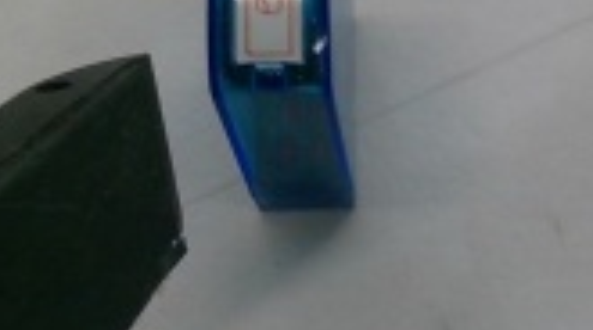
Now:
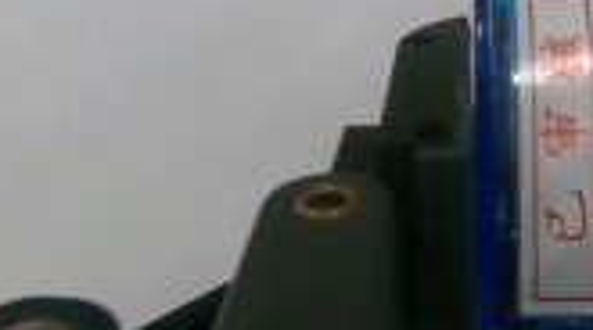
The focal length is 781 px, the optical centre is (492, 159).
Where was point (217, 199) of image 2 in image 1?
out of view
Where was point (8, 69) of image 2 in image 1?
out of view
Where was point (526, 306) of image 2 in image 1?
moved
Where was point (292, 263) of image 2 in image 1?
on the gripper
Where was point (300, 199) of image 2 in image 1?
on the gripper
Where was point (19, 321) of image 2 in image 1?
on the gripper
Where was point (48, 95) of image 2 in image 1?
out of view
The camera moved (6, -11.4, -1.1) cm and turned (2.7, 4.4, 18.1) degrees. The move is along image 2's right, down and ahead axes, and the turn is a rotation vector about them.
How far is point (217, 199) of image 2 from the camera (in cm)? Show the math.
Same point in image 1: out of view, so can't triangulate
Depth by eye ≈ 24.2 cm
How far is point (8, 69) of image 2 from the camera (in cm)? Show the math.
Same point in image 1: out of view, so can't triangulate
Depth by eye ≈ 26.1 cm
